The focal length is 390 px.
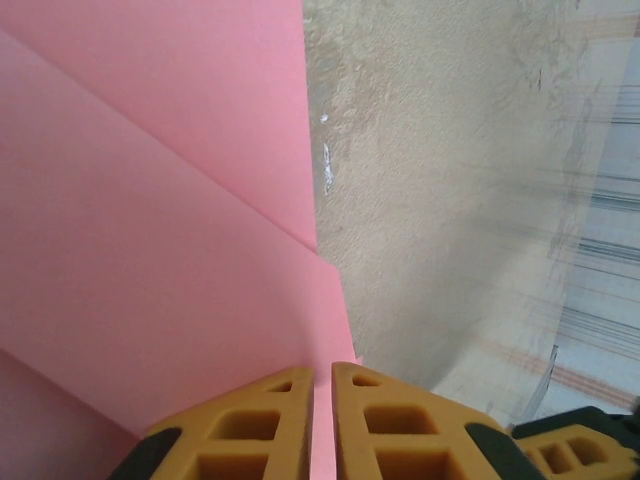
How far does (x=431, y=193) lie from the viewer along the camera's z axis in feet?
0.47

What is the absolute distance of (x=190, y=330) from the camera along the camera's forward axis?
0.07 metres

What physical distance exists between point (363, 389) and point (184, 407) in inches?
1.33

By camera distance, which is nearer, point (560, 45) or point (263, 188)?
point (263, 188)

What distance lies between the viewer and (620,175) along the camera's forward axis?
529mm

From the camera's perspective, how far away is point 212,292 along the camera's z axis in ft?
0.24

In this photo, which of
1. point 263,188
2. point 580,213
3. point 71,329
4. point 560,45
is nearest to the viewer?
point 71,329

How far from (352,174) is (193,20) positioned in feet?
0.18

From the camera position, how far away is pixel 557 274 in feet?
1.47

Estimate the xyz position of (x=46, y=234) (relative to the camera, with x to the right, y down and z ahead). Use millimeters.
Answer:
(-37, 0, 53)

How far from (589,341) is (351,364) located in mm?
681

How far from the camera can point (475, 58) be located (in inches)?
5.76

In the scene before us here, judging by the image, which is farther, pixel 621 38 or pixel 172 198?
pixel 621 38

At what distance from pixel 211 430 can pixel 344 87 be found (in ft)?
0.26

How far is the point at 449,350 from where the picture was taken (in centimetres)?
20.5

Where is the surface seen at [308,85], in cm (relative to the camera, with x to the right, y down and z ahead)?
(-0.2, -3.3, 8.5)

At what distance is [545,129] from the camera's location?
25.0 cm
